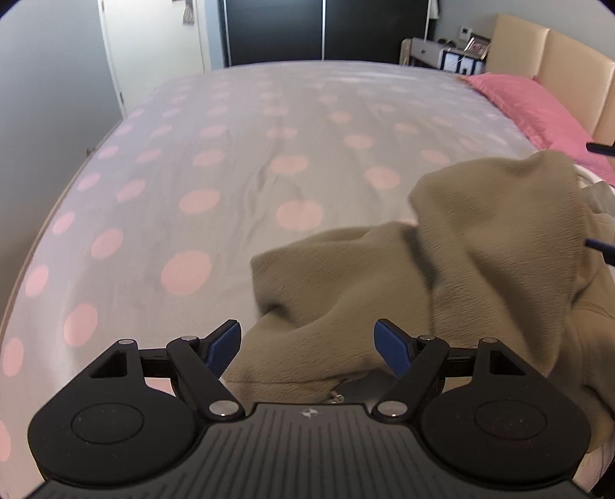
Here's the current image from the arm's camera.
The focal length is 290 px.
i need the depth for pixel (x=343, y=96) 32.1 inches
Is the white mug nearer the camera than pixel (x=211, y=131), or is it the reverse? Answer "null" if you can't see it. null
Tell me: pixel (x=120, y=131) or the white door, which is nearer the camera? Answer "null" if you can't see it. Pixel (x=120, y=131)
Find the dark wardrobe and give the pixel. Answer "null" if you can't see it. (x=327, y=30)
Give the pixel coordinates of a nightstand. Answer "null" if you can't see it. (x=441, y=53)
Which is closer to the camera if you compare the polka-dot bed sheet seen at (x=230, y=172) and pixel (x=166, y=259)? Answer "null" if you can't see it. Pixel (x=166, y=259)
